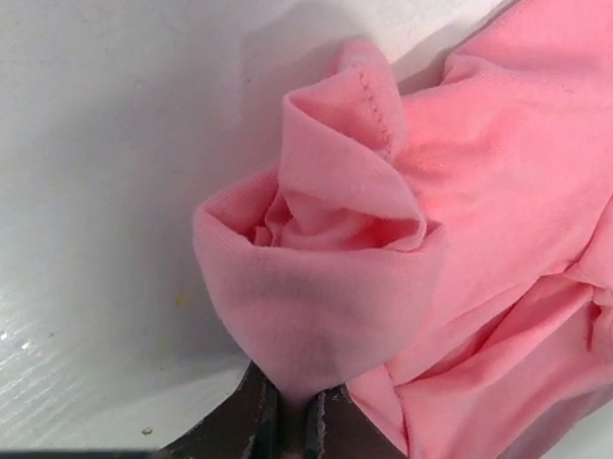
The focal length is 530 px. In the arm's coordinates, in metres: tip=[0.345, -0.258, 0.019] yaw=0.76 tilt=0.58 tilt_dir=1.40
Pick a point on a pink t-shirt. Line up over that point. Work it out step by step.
Pink t-shirt: pixel (541, 178)
Going straight down, the gripper lands at: (290, 346)
Error right in the image ≈ 0.079 m
Error up in the image ≈ 0.044 m
Image right, in the arm's axes = (cos(yaw), sin(yaw)) = (cos(0.76), sin(0.76)) = (0.725, 0.689)
Image up, in the arm's axes = (-sin(yaw), cos(yaw)) = (-0.689, 0.725)
Move = error right × image right + error up × image up = 0.079 × (0.725, 0.689) + 0.044 × (-0.689, 0.725) = (0.027, 0.086) m
New position = tip + move = (0.345, -0.258) + (0.027, 0.086) = (0.372, -0.172) m
Length of the move = √(0.027² + 0.086²) = 0.090 m
Lined up already (within 0.02 m)? 0.090 ≥ 0.02, so no
